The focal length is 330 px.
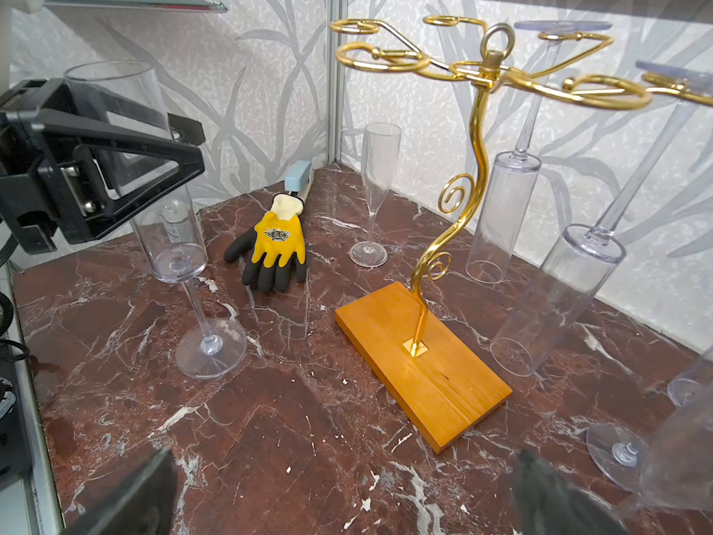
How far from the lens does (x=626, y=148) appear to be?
1.675ft

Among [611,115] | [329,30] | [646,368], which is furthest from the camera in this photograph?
[329,30]

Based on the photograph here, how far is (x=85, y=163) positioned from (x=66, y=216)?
1.23 inches

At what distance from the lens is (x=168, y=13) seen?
55.7 centimetres

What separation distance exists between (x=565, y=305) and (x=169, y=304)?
1.648 ft

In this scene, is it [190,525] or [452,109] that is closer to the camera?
[190,525]

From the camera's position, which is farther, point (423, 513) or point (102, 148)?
point (423, 513)

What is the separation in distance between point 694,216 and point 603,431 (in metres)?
0.316

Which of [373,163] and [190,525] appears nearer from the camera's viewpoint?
[190,525]

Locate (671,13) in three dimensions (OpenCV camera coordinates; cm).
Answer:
(38.5, -29.0, 43.2)

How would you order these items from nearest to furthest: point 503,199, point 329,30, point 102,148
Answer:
point 102,148 < point 503,199 < point 329,30

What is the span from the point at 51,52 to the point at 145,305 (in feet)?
1.246

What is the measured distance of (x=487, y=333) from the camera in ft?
1.626

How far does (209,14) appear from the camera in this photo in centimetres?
60.1

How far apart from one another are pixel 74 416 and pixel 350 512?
1.053 ft

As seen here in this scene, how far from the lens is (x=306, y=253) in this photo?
60.3 centimetres

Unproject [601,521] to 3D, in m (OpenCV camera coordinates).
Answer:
(0.049, 0.048, 0.069)

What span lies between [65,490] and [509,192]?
52.1cm

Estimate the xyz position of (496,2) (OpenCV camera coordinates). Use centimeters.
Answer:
(22.4, -39.7, 55.4)

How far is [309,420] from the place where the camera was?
378 mm

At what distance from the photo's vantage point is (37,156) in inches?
6.58

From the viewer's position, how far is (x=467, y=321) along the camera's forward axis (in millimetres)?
510

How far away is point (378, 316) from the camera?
47.4cm
